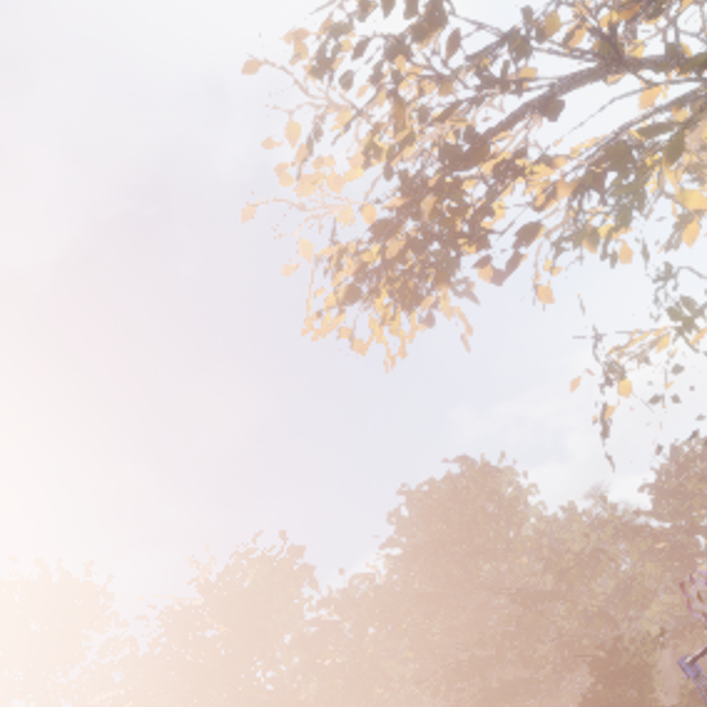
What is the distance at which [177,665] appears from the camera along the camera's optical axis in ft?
211

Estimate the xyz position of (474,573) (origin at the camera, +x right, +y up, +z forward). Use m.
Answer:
(8.61, -15.94, 57.12)

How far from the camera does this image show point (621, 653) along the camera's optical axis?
40.0 meters

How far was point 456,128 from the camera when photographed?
24057mm

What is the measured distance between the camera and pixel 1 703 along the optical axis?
6468 centimetres

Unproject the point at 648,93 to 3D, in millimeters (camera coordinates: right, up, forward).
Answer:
(9075, 7986, 25080)

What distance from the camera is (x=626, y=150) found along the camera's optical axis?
79.4 ft

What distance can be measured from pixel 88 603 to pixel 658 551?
4746cm

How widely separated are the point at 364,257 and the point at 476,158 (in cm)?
556

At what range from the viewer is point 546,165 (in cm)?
2418

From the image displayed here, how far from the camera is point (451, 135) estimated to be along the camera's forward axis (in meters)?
24.3

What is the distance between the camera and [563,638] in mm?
52269

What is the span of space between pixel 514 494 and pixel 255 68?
4435 centimetres

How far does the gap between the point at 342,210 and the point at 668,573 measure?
47.0m

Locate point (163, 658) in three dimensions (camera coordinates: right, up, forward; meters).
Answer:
(-16.57, -26.52, 67.90)

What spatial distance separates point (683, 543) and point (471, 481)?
16.6 m

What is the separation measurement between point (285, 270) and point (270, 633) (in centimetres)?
5547

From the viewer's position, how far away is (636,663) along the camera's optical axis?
3995 centimetres
